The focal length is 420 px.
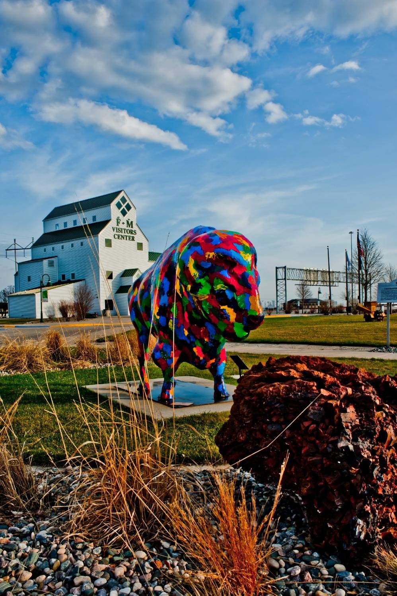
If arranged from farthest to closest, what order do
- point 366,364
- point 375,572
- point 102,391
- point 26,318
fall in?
point 26,318, point 366,364, point 102,391, point 375,572

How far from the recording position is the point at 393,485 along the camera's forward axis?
210 cm

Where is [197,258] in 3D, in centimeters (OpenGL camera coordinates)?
(-1, 35, -381)

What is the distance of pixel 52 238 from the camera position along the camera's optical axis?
142ft

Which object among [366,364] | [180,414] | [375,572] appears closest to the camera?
[375,572]

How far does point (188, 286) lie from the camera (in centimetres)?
393

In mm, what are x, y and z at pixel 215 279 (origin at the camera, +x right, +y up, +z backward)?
(149, 167, -3730)

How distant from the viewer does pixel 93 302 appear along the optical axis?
3866 cm

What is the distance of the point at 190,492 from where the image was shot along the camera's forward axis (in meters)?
2.62

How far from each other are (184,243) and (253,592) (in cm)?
305

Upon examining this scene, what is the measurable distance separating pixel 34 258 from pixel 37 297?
956 centimetres

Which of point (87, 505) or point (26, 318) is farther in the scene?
point (26, 318)

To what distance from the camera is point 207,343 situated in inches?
165

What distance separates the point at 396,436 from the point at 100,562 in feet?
5.25

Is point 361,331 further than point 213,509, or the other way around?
point 361,331

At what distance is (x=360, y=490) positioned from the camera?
6.50 feet

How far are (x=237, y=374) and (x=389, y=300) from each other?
8.05m

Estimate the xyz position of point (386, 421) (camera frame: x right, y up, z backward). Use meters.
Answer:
(0.98, -0.64, -2.19)

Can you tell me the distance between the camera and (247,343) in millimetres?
14867

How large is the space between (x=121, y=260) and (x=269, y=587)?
1575 inches

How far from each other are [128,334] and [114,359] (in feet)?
12.8

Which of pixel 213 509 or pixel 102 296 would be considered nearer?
pixel 213 509

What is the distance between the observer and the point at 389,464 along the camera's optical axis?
2.10 meters
